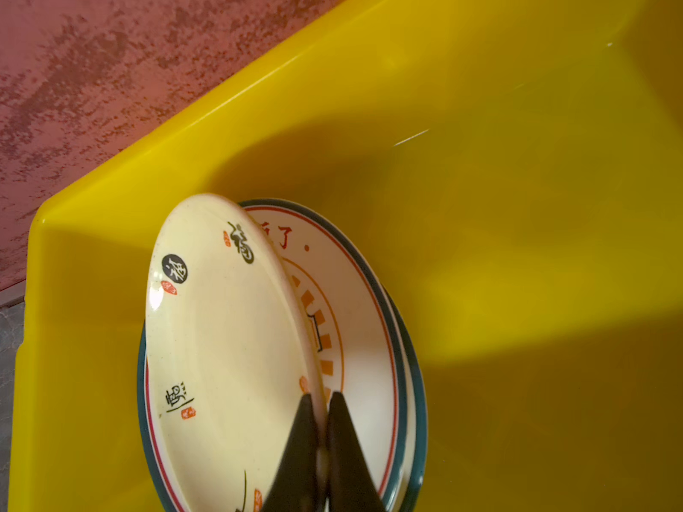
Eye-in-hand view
**Question:** Find the depth of the cream plate at <222, 346>. Answer in cm. Tell me briefly.
**Answer:** 14.8 cm from the camera.

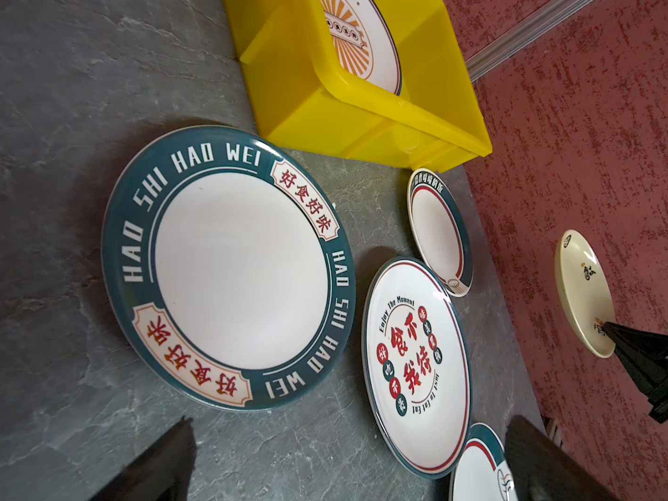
**Question:** Find the depth of the teal-rimmed plate at <240, 268>. Answer in cm. Tell me briefly.
**Answer:** 22.3 cm from the camera.

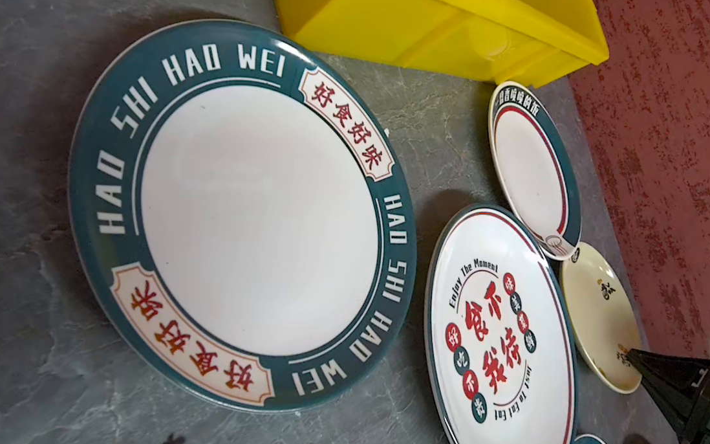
**Question:** Find the depth of the HAO SHI HAO WEI plate at <242, 217>. Answer in cm. Tell me briefly.
**Answer:** 22.1 cm from the camera.

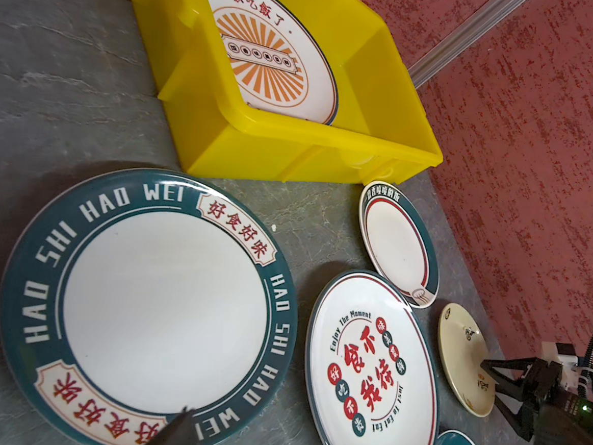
**Question:** Find the depth of the surface at <95, 405>. Answer in cm. Tell me briefly.
**Answer:** 21.0 cm from the camera.

